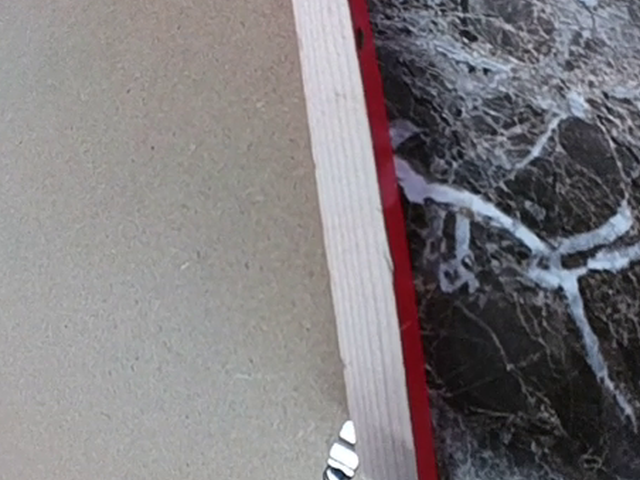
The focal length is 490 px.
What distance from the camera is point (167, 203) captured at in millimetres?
149

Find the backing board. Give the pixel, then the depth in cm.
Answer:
(121, 245), 15.7 cm

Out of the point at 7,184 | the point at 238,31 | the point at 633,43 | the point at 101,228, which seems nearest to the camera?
the point at 633,43

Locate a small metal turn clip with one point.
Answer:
[340,455]

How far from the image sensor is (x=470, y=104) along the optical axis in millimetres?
123

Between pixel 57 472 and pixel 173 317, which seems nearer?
pixel 173 317

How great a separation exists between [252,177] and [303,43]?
0.132 feet

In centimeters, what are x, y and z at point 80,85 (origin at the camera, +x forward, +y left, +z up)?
(17.2, 9.6, 6.2)

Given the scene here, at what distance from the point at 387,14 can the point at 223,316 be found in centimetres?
10.2

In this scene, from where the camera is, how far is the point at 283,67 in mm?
134

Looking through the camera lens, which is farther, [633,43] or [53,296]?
[53,296]

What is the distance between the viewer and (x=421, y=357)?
0.397ft

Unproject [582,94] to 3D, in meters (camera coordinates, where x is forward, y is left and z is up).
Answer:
(0.111, -0.068, 0.039)

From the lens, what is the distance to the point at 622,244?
0.347 feet

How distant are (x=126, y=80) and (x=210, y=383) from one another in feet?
0.358

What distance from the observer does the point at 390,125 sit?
13.2cm

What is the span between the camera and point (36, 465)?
0.601 feet

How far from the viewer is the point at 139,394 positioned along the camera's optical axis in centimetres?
15.3

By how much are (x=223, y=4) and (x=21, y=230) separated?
0.417 ft
